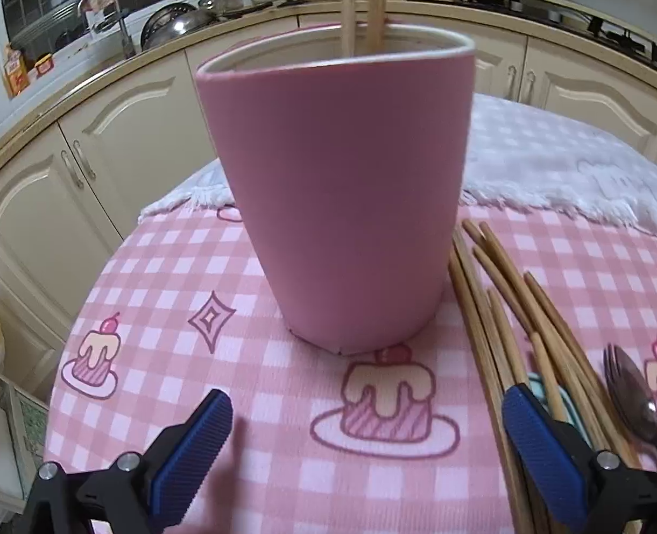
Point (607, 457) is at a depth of 5.1 cm.
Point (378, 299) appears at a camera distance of 10.8 cm.
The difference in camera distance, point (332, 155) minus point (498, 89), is -57.4 cm.
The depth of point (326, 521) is 8.9 cm.
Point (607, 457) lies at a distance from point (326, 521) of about 9.1 cm.
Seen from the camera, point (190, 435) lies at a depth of 8.2 cm.
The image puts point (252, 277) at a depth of 16.8 cm.
